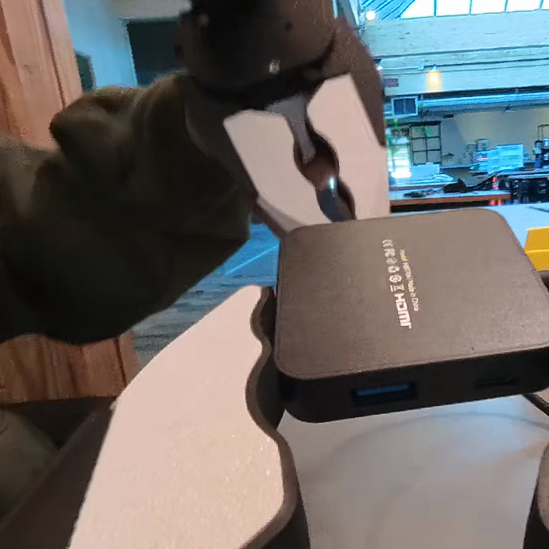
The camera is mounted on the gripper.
the switch at column 407, row 279 depth estimate (inches): 5
lens-to-point column 548, row 394 distance (inches): 14
camera-to-point column 309, row 312 distance (inches): 5
distance between point column 258, row 474 and point column 260, row 211 (inches): 8
